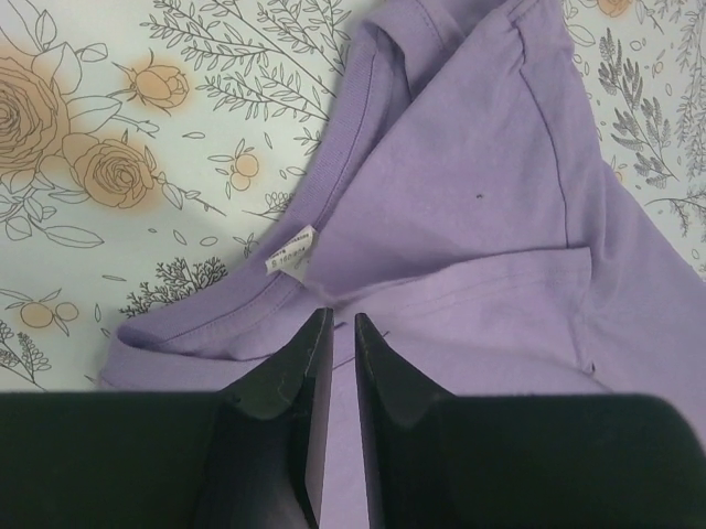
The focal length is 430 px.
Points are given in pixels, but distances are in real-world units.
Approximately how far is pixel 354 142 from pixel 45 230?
0.434 ft

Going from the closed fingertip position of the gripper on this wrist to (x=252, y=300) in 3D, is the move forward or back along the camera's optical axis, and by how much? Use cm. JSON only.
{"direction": "forward", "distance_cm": 4.8}

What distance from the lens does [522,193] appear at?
0.225 metres

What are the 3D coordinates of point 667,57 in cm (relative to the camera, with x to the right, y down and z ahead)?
(18.9, -12.3, 25.0)

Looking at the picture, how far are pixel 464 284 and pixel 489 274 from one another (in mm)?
16

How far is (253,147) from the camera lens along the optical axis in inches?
7.34

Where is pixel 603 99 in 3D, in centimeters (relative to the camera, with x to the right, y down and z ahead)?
(14.7, -9.6, 24.2)

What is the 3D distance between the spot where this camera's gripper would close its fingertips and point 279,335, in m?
0.068

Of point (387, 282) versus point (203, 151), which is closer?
point (203, 151)

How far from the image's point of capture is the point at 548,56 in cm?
19.6

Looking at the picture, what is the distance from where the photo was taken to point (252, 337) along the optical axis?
0.666 ft

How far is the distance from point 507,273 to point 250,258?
138 millimetres

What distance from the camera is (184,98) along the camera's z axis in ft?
0.567

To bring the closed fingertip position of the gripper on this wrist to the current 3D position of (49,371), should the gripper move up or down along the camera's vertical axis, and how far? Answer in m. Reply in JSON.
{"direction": "down", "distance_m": 0.026}

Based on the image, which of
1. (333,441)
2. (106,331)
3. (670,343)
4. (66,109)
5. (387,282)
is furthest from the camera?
(670,343)

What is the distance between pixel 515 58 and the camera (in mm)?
190

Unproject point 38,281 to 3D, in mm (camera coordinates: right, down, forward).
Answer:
(-124, 5, 172)

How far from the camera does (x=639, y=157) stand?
26.3 centimetres

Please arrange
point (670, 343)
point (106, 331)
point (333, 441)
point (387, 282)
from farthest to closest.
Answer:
point (670, 343)
point (333, 441)
point (387, 282)
point (106, 331)

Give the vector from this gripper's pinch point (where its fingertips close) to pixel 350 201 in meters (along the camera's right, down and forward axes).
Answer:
(0.004, -0.049, 0.049)

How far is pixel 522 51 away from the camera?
0.189m

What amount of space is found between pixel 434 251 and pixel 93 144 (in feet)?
0.518

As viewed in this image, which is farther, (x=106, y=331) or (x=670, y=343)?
(x=670, y=343)

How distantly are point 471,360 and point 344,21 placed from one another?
0.190 m

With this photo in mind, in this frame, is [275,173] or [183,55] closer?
[183,55]

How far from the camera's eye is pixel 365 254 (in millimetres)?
209

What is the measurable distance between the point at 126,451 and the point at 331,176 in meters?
0.177
